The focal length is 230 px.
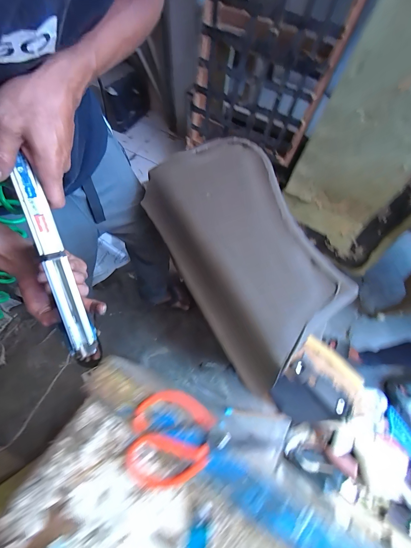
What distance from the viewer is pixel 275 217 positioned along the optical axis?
46.1 cm

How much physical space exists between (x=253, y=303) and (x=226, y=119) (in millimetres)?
1053

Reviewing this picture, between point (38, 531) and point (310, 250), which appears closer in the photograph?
point (38, 531)

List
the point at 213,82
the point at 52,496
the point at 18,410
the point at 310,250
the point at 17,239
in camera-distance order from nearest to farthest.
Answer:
1. the point at 52,496
2. the point at 17,239
3. the point at 310,250
4. the point at 18,410
5. the point at 213,82

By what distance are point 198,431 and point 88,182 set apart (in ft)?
1.670

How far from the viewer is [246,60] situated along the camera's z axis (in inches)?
35.08

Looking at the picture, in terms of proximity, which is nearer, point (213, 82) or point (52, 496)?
point (52, 496)

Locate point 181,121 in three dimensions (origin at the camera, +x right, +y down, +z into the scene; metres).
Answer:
(-0.150, -0.954, 1.408)

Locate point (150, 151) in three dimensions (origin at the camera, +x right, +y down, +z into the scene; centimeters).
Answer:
(-36.8, -82.2, 151.3)

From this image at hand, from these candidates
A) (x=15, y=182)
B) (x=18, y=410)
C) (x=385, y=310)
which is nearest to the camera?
(x=15, y=182)

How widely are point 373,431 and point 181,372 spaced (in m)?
0.874

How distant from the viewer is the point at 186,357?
101.6 centimetres

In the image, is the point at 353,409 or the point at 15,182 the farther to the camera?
the point at 353,409

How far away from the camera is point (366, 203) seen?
1.008 metres

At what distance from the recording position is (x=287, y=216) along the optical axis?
0.454 meters

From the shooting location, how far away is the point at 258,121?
1.016 m

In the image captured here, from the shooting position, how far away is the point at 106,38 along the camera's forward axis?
0.257 m

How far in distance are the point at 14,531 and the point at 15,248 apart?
0.347 m

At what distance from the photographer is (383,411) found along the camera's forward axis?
1.026 m

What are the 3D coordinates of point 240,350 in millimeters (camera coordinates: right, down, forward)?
(61, 135, 397)

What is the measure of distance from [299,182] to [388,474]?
51.01 inches

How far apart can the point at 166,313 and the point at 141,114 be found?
52.38 inches

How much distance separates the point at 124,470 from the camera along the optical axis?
284mm
